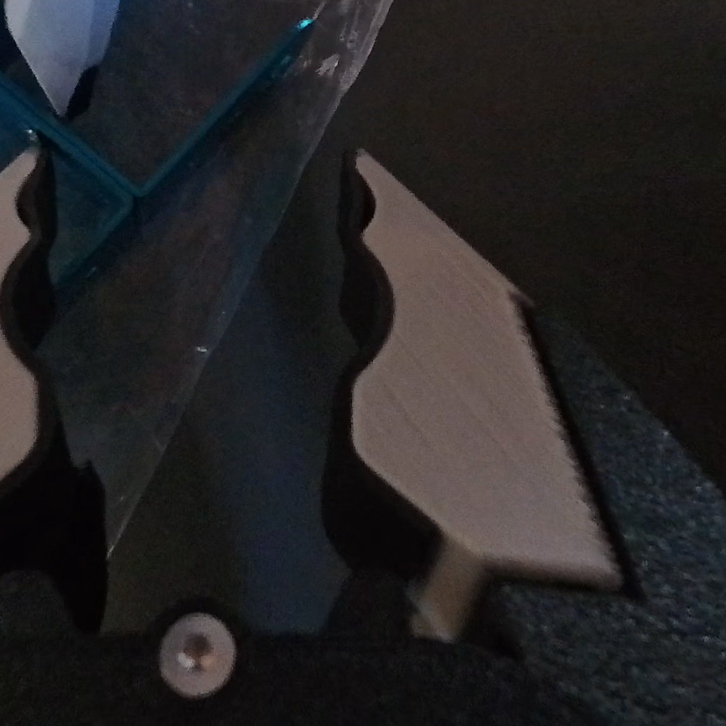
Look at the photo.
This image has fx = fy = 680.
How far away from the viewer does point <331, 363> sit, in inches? 6.6 in
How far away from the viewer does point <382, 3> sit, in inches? 7.0 in
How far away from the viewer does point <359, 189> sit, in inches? 4.8 in
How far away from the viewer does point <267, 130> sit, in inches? 6.5 in
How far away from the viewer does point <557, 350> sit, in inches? 3.7 in
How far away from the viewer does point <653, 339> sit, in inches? 7.6 in
